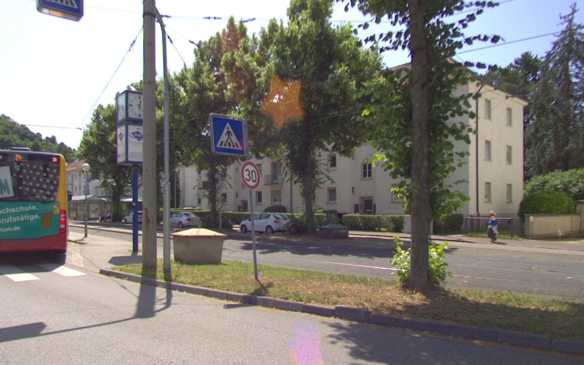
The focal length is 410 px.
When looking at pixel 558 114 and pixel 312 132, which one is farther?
pixel 558 114

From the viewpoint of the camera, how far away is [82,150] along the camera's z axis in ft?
135

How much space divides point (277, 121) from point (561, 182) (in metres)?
25.7

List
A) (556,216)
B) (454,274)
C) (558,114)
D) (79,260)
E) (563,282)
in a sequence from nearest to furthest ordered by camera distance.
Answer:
(454,274), (563,282), (79,260), (556,216), (558,114)

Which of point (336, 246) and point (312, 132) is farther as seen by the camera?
point (312, 132)

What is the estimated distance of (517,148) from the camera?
35.5 m

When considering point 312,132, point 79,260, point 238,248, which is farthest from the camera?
point 312,132

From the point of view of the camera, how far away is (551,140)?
143ft

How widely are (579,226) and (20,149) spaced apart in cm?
3447

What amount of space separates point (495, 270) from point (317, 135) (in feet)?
40.3

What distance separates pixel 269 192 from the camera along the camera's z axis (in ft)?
142

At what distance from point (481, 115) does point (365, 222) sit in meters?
24.0

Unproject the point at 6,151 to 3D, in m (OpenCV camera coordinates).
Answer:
(-7.86, -0.84, 10.58)

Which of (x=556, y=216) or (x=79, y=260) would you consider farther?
(x=556, y=216)

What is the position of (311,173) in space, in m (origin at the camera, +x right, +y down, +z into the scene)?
(1.08, -0.48, 24.18)

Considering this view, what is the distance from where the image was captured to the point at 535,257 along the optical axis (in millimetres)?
15499

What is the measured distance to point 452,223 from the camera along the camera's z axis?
27.3 meters

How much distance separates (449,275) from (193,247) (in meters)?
6.11

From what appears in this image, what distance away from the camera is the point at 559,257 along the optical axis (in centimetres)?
1540

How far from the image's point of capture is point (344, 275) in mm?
9616

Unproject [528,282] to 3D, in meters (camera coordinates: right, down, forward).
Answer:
(5.47, 2.30, 10.19)

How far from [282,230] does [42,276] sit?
692 inches

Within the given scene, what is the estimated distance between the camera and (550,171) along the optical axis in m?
42.0
